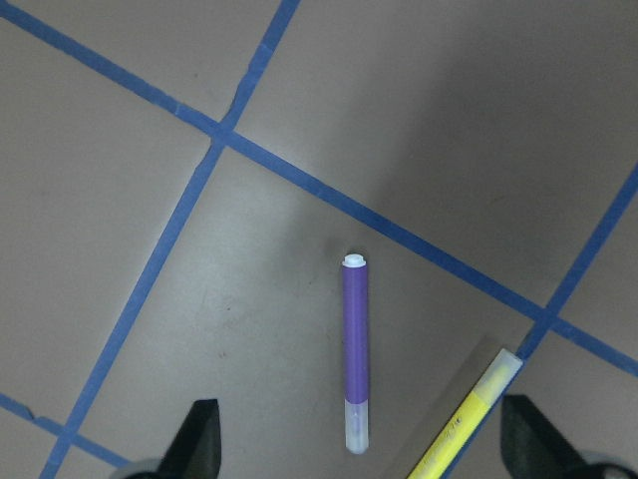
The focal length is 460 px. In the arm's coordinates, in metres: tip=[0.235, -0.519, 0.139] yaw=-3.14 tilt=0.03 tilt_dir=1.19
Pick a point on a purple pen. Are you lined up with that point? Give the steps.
Purple pen: at (355, 269)
Going straight down, the gripper lands at: (344, 300)
Gap right in the picture ≈ 0.006 m
Gap up in the picture ≈ 0.021 m
Picture right, in the arm's axes = (cos(yaw), sin(yaw)) = (cos(-3.14), sin(-3.14)) = (-1.000, -0.002)
Picture up, in the arm's axes = (-sin(yaw), cos(yaw)) = (0.002, -1.000)
Move = gap right · picture right + gap up · picture up = 0.006 · (-1.000, -0.002) + 0.021 · (0.002, -1.000) = (-0.006, -0.021) m
Goal = tip + move = (0.235, -0.519) + (-0.006, -0.021) = (0.229, -0.540) m
Length of the move = √((-0.006)² + (-0.021)²) = 0.022 m
Lined up (within 0.02 m)? 0.022 ≥ 0.02, so no
